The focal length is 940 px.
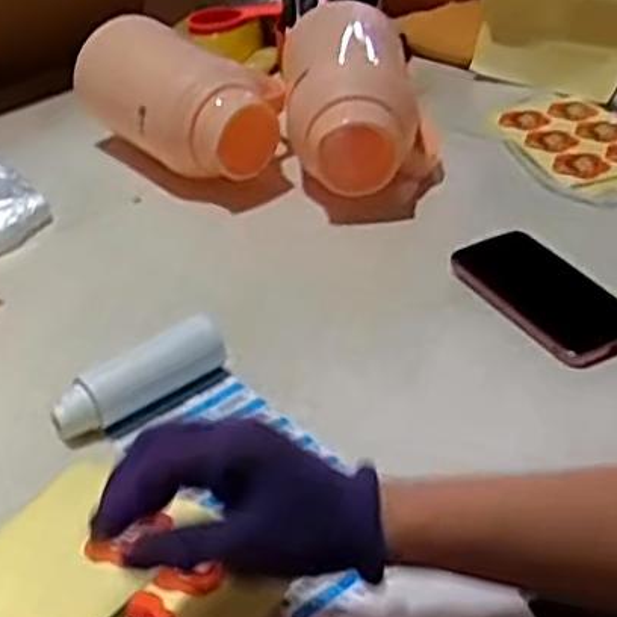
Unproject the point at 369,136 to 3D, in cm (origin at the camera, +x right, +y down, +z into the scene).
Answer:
(5.7, -16.0, 87.7)

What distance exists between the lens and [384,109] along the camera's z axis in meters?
0.886

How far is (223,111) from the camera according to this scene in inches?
36.79

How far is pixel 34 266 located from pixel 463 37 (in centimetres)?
62.0

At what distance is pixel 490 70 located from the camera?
114.3cm

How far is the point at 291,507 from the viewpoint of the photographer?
461 mm

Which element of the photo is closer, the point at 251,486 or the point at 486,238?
the point at 251,486

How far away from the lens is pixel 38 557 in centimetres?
60.8

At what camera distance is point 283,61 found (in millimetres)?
1145

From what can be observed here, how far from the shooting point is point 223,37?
1247 mm

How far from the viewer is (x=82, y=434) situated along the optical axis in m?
0.677

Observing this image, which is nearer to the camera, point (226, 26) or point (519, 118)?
point (519, 118)

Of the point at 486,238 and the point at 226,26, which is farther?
the point at 226,26

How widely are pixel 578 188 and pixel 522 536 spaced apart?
1.700 feet

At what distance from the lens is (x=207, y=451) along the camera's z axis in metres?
0.453

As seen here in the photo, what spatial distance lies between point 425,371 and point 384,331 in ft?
0.191

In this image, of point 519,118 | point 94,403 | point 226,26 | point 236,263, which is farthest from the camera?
point 226,26

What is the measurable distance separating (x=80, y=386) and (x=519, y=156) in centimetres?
53.7

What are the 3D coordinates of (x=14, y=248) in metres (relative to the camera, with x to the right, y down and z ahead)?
(-0.284, -0.057, 0.893)

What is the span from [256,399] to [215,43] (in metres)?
0.704

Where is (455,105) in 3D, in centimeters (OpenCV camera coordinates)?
(17.2, -23.8, 110.1)

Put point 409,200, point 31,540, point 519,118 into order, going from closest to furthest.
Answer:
point 31,540 < point 409,200 < point 519,118

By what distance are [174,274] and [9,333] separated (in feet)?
0.489
